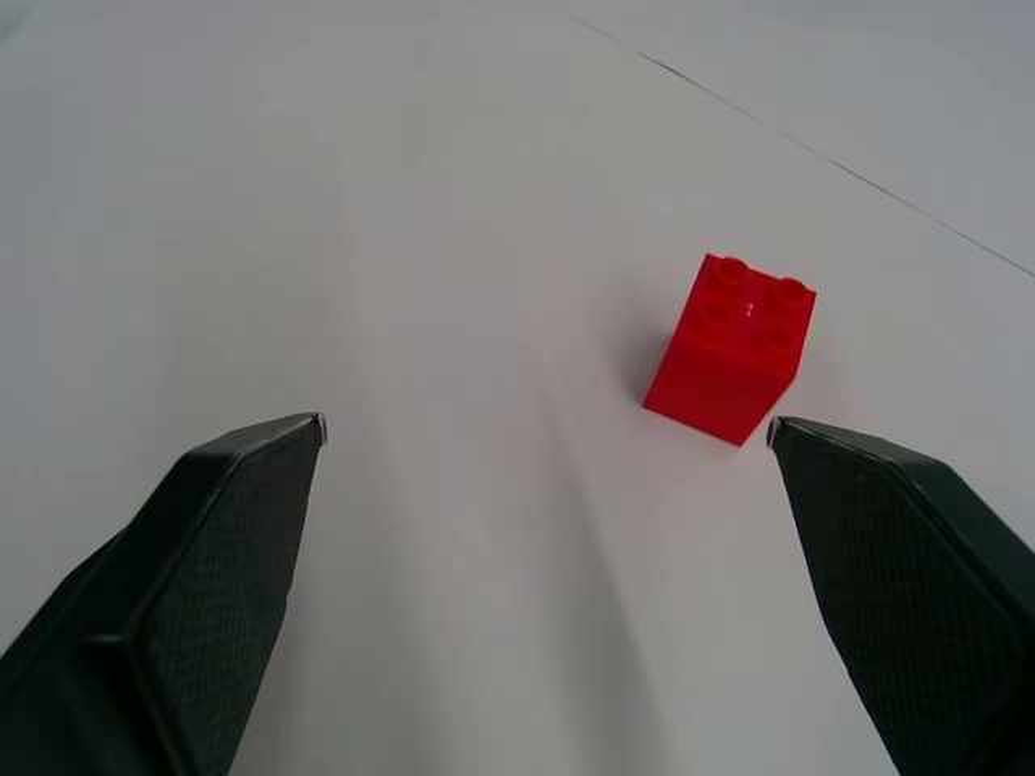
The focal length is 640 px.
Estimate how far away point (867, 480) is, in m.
0.074
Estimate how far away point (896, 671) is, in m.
0.068
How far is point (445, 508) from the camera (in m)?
0.163
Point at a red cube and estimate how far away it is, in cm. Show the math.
Location: (731, 359)
Edge pixels: (702, 429), (767, 275)
Size in the image = √((767 − 702)² + (429 − 275)²) = 167 px
Actual size ≈ 4.4 cm
Depth = focal length × actual size / size in the image = 640 × 4.4 / 167 = 16.9 cm
